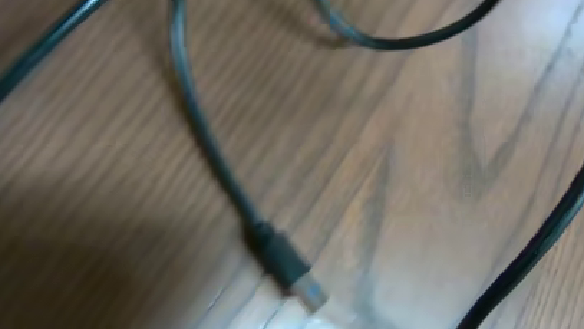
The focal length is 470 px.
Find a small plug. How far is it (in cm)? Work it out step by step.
Pixel: (283, 263)
Edges: (254, 229), (320, 307)
Span in the image = sqrt((320 - 254)^2 + (307 - 229)^2) = 102 px
True span ≈ 3.8 cm
Depth = focal length * true span / span in the image = 470 * 3.8 / 102 = 17.5 cm
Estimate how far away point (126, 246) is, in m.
0.15
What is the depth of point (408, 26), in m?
0.21
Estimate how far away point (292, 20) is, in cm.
18.5
